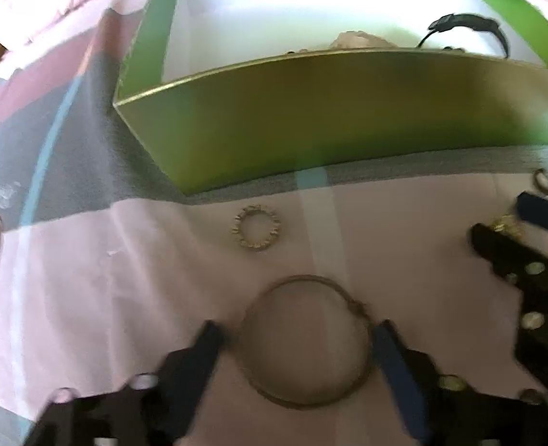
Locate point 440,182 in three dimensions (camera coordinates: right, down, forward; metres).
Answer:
(0.088, -0.023, 0.139)

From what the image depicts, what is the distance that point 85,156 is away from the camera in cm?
17.0

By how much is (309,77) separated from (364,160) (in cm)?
6.8

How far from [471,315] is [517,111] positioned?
0.372 feet

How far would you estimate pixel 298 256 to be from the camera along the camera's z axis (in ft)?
0.434

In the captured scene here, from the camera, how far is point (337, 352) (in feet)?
0.377

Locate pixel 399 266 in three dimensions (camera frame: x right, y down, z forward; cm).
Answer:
(5.8, 1.9, 12.6)

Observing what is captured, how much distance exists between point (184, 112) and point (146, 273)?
8.0 centimetres

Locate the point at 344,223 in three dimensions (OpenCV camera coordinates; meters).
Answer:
(0.033, 0.000, 0.136)

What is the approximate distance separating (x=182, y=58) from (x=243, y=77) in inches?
5.07

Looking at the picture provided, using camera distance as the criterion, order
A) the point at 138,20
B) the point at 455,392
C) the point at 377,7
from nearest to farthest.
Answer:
the point at 455,392 → the point at 377,7 → the point at 138,20

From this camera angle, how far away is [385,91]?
10.1 cm

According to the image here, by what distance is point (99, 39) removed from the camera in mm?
223

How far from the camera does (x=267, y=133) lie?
0.381ft

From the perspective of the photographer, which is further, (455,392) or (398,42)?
(398,42)

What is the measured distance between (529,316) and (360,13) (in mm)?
258

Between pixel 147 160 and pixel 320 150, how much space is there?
0.100m

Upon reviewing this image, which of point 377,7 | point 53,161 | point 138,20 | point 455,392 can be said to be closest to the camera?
point 455,392

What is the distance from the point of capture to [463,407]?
0.178ft

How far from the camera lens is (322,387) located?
11.0 cm

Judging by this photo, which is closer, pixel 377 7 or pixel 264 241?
pixel 264 241

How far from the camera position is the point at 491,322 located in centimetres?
11.0
